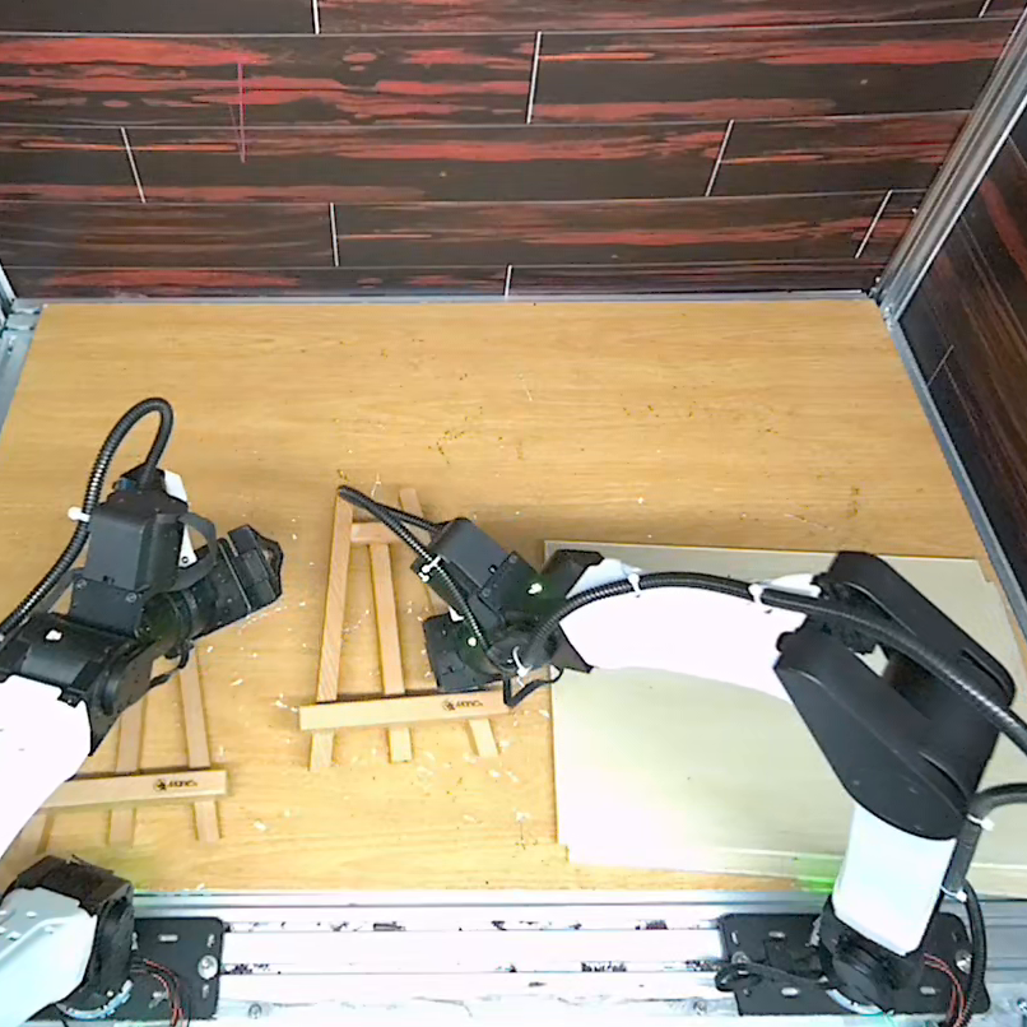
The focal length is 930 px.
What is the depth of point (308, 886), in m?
0.795
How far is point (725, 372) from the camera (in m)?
1.140
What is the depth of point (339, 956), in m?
0.767
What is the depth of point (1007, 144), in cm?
102.9
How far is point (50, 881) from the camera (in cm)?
66.2
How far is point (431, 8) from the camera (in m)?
0.924
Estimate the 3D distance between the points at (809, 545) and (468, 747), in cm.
43.5
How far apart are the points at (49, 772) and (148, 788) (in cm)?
28.9
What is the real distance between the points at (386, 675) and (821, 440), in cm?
58.1
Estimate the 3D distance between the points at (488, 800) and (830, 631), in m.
0.420
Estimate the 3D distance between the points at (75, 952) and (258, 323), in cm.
74.3
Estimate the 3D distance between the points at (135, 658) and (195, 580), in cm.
12.9
